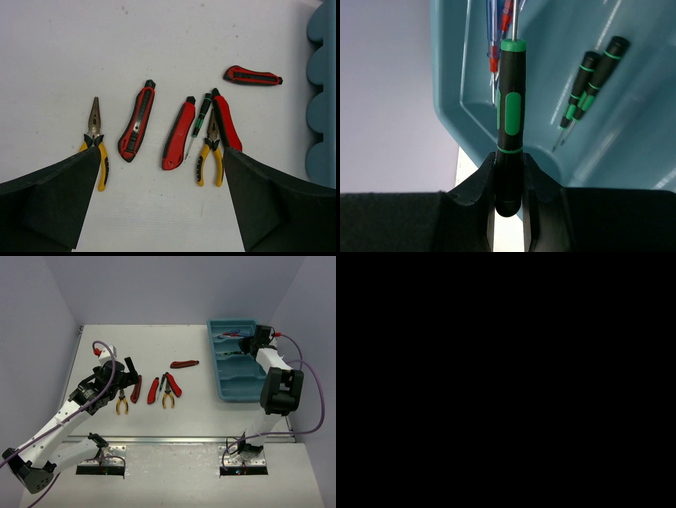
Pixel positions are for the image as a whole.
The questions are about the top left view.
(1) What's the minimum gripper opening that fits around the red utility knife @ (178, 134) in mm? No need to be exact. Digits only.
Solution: 32
